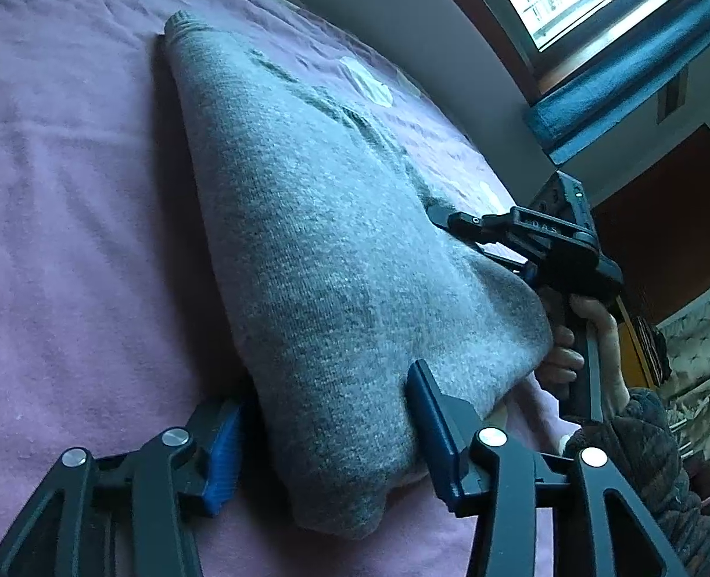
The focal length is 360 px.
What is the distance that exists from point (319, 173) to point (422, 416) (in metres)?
0.09

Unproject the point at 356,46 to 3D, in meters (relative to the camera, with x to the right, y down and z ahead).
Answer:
(0.009, -0.421, 0.522)

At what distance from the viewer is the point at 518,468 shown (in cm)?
6.5

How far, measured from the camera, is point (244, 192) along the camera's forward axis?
0.11 meters

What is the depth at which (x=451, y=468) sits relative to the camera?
0.07 m

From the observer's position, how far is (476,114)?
993 mm

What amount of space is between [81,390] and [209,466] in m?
0.04

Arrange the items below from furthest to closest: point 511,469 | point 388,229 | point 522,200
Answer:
point 522,200
point 388,229
point 511,469

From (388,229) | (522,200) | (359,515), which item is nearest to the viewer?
(359,515)

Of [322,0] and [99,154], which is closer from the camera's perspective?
[99,154]

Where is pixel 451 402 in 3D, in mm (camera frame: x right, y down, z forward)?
(28, 32, 96)

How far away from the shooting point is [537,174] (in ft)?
4.93

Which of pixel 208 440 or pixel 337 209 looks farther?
pixel 337 209

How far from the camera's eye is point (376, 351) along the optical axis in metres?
0.10

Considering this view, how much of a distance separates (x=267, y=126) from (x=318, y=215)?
47mm

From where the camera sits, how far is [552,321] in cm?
25.5

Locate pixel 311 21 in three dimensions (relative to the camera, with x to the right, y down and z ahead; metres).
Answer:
(-0.060, -0.404, 0.429)

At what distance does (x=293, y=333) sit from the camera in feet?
0.31

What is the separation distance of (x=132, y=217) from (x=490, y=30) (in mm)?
987

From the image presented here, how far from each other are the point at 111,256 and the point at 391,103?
485 mm

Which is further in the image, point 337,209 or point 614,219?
point 614,219

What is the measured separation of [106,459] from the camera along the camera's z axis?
62mm

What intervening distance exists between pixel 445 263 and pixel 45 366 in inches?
6.78
